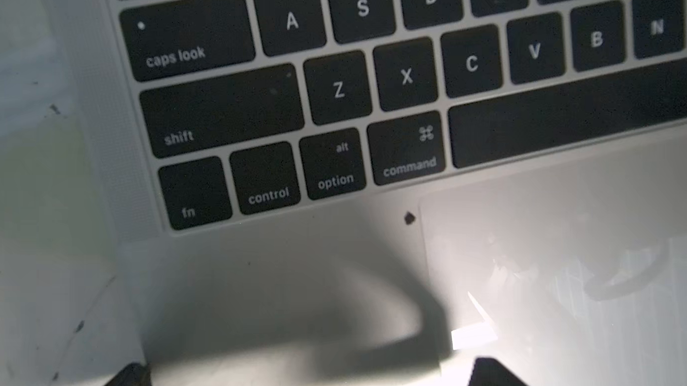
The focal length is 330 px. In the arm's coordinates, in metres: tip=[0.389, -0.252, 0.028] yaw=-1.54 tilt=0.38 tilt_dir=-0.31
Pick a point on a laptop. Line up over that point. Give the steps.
Laptop: pixel (310, 269)
Spot straight below the gripper: (309, 351)
Error right in the image ≈ 0.001 m
Error up in the image ≈ 0.024 m
Image right, in the arm's axes = (cos(yaw), sin(yaw)) = (cos(-1.54), sin(-1.54)) = (0.031, -1.000)
Image up, in the arm's axes = (-sin(yaw), cos(yaw)) = (1.000, 0.031)
Move = error right × image right + error up × image up = 0.001 × (0.031, -1.000) + 0.024 × (1.000, 0.031) = (0.024, 0.000) m
New position = tip + move = (0.389, -0.252) + (0.024, 0.000) = (0.413, -0.252) m
Length of the move = √(0.024² + 0.000²) = 0.024 m
Lined up before the move (within 0.02 m)? 0.024 ≥ 0.02, so no
